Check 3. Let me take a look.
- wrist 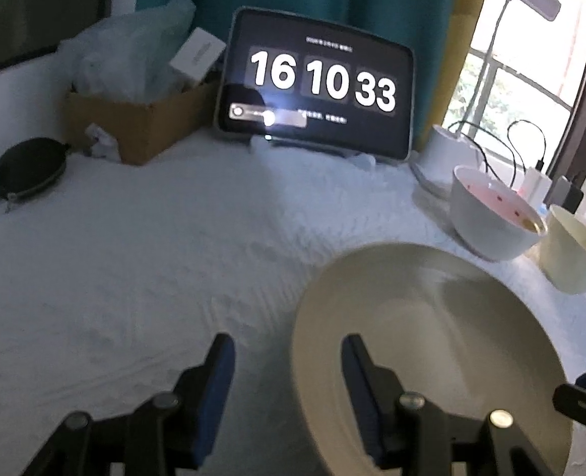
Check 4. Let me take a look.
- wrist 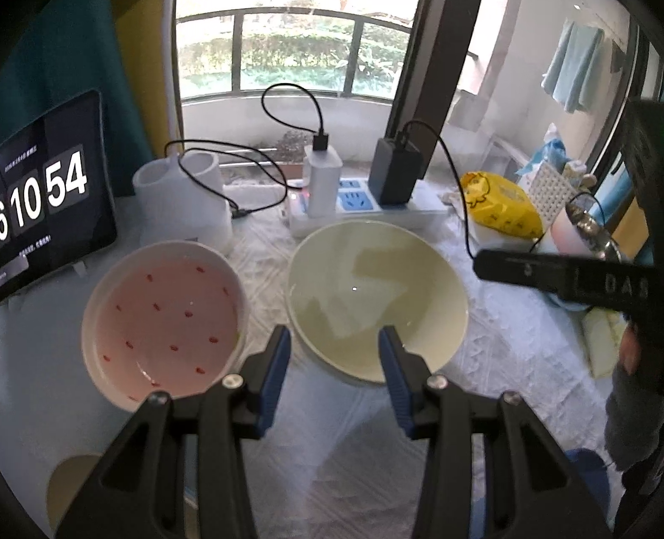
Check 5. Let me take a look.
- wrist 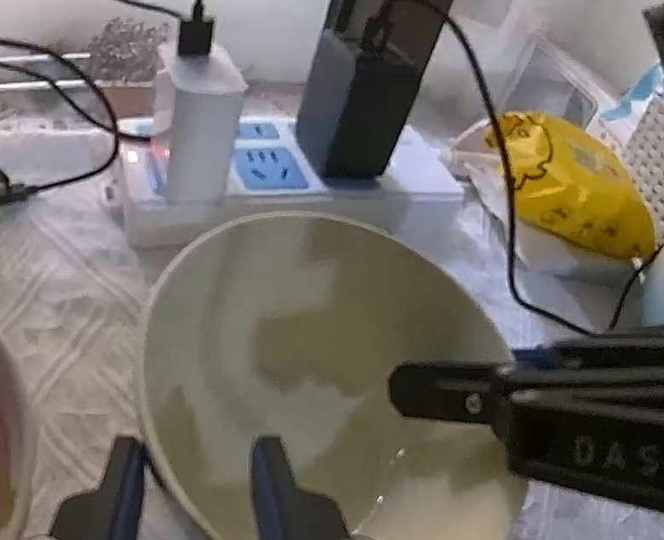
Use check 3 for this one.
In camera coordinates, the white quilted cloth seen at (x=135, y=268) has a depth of 0.176 meters.
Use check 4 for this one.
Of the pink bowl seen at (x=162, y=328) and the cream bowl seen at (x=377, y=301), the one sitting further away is the cream bowl.
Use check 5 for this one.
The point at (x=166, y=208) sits 0.217 meters from the camera.
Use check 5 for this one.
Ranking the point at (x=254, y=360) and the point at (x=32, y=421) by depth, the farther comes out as the point at (x=254, y=360).
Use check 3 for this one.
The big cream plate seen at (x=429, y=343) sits 0.174 meters from the camera.
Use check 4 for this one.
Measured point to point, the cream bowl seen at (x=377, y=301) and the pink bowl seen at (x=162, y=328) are 0.181 meters apart.
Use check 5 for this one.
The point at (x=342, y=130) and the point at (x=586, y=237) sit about 0.175 meters from each other.
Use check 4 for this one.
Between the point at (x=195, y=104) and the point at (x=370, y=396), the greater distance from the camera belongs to the point at (x=195, y=104).
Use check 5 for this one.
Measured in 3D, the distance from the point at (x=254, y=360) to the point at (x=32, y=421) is 0.087 meters.
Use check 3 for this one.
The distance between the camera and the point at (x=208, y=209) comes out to 0.239 meters.
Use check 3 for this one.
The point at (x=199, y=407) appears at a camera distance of 0.071 meters.
